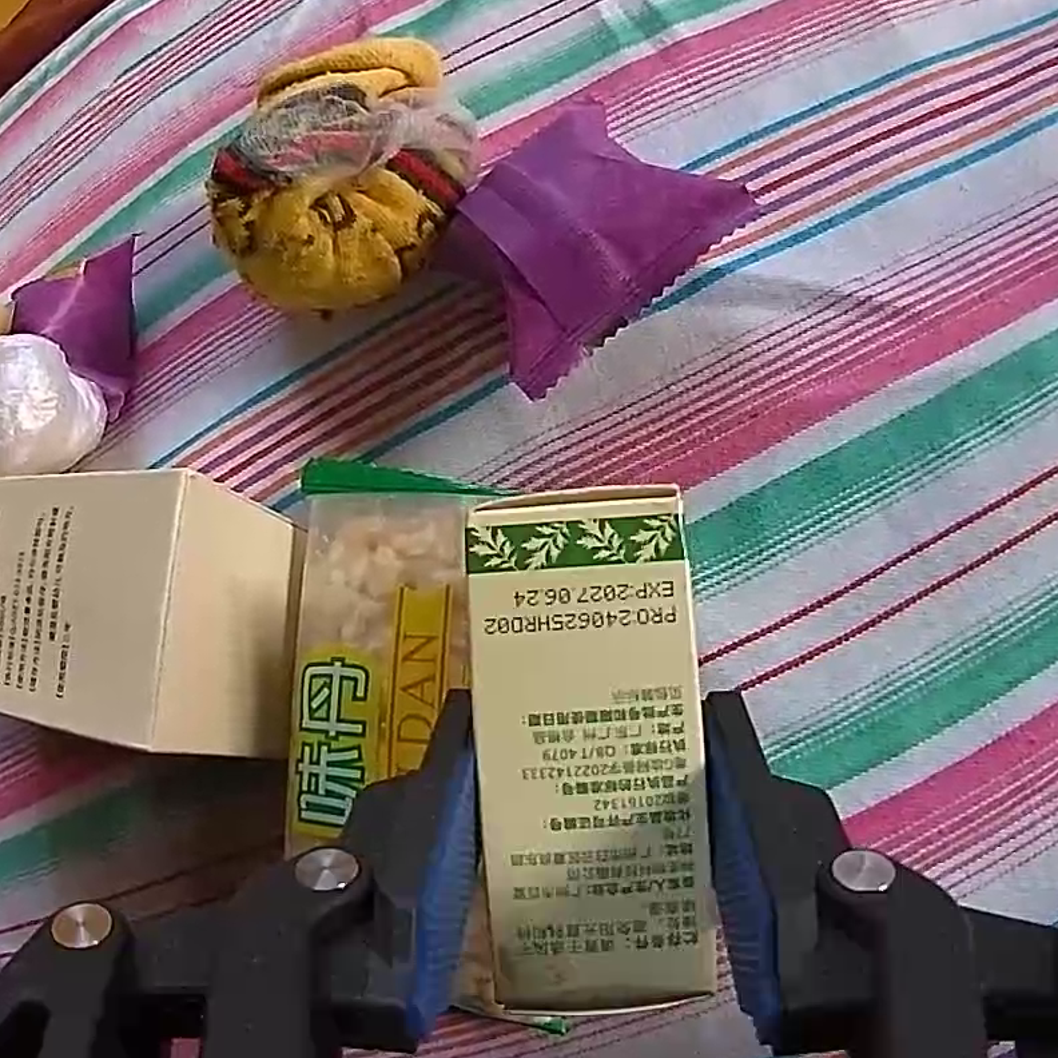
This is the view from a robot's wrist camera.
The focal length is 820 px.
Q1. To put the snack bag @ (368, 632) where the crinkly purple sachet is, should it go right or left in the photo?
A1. right

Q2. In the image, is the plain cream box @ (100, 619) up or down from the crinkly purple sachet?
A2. down

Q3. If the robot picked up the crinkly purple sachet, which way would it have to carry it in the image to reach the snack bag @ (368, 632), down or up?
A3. down

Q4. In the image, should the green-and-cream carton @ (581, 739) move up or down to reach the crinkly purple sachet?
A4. up

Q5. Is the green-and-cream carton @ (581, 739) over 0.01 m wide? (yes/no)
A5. yes

